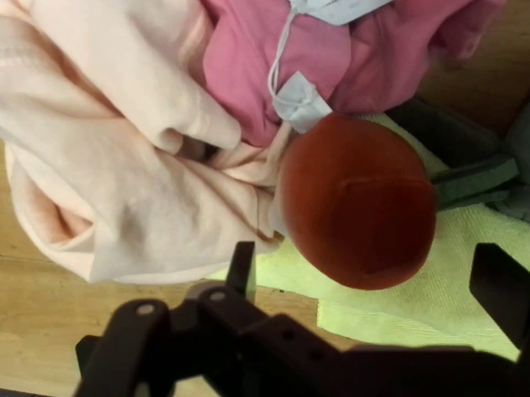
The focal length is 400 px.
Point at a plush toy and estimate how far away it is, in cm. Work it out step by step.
Position in the image: (359, 204)
Edge pixels: (339, 283), (374, 123)
Size in the image = √((374 - 339)² + (283 - 123)²) = 164 px
Actual size ≈ 7.1 cm
Distance from the camera = focal length · actual size / size in the image = 400 · 7.1 / 164 = 17.3 cm
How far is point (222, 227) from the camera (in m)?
0.19
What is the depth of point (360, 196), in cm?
15.8
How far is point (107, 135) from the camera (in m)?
0.15
